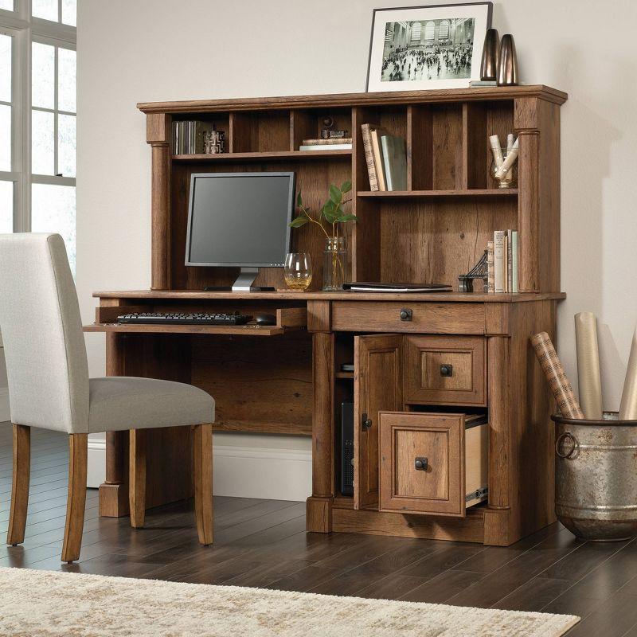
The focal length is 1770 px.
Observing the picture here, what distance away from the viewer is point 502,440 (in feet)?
18.2

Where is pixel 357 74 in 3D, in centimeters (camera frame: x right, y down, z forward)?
(15, -93, 671)

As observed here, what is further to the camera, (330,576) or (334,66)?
(334,66)

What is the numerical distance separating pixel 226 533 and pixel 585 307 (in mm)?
1517

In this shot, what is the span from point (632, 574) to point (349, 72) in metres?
2.57

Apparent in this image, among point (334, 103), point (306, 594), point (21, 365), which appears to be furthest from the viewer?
point (334, 103)

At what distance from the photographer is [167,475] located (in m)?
6.69

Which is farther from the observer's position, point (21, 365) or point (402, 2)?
point (402, 2)

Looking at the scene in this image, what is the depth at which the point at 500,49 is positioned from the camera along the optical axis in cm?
618

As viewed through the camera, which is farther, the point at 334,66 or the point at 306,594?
the point at 334,66

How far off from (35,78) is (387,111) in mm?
4832

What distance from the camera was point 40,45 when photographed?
36.1 feet

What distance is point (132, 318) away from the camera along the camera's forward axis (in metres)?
6.02

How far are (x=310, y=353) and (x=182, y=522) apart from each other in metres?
1.00

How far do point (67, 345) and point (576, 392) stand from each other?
2.04 meters

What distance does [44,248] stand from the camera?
5048 millimetres

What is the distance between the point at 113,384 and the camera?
5.35 m

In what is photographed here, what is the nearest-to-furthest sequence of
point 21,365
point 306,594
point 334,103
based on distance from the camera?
point 306,594, point 21,365, point 334,103

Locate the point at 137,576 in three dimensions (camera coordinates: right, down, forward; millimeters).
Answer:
(-498, 710, 4857)

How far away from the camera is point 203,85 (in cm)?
714

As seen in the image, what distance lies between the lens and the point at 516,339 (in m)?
5.64

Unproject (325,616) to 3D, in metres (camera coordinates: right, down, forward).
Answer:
(0.02, 0.70, 4.15)

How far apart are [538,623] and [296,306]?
9.02 ft
